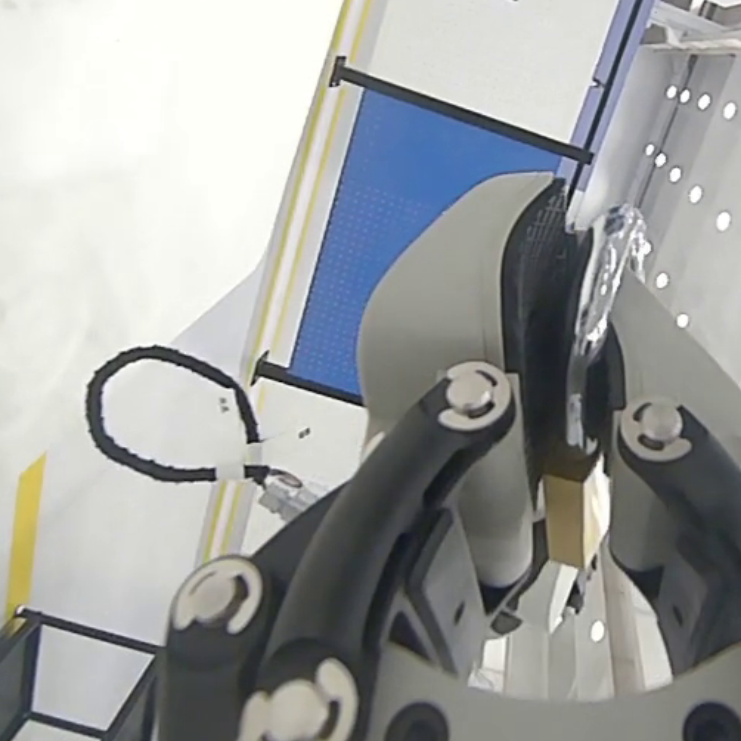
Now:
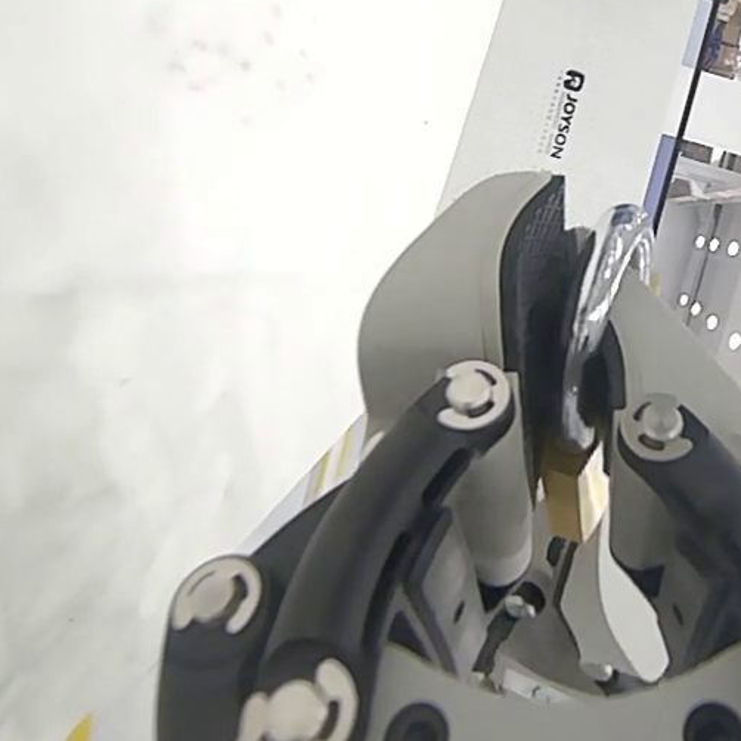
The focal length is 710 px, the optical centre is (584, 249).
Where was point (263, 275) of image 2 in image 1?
[39, 189]
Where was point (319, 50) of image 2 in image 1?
out of view
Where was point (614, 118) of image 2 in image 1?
out of view
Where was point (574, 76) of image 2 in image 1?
out of view
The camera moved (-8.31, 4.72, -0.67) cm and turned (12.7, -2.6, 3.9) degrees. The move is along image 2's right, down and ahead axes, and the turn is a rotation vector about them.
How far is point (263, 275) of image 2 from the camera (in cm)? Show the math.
Same point in image 1: (39, 189)
Lens distortion: too large to triangulate
Estimated depth ≈ 32.5 cm
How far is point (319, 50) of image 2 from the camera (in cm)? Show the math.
Same point in image 1: out of view, so can't triangulate
Estimated depth ≈ 29.4 cm
